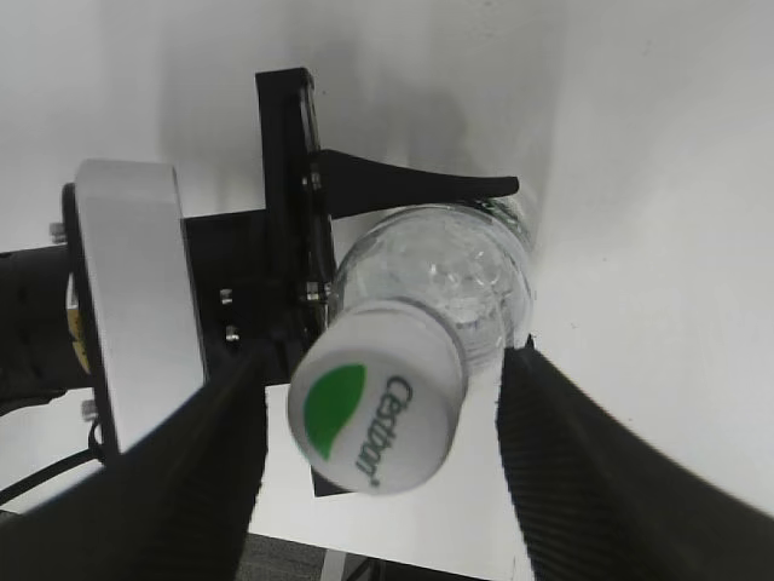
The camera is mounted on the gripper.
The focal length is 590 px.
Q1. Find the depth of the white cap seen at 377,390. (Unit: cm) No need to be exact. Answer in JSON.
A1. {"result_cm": 11}

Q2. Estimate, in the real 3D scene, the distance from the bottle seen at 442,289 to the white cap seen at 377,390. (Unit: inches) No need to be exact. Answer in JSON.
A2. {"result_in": 2}

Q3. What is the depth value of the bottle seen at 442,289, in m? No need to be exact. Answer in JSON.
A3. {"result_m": 0.16}

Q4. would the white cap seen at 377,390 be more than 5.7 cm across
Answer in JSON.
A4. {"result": false}

